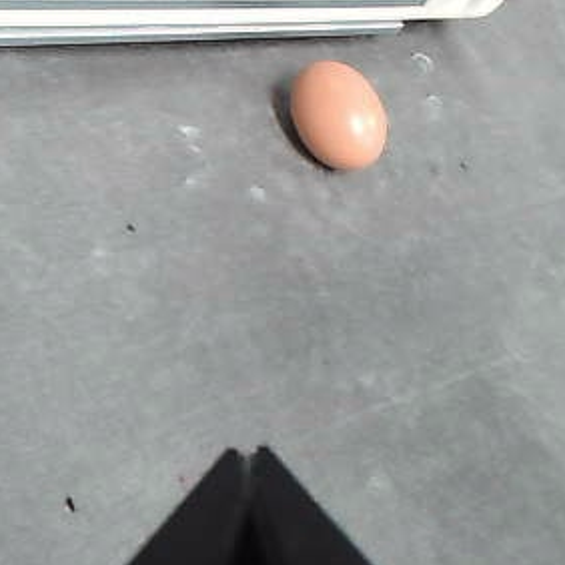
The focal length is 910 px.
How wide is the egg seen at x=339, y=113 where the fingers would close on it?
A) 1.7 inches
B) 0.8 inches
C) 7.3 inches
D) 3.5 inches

A

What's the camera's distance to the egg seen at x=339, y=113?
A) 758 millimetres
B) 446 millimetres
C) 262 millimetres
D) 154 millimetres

B

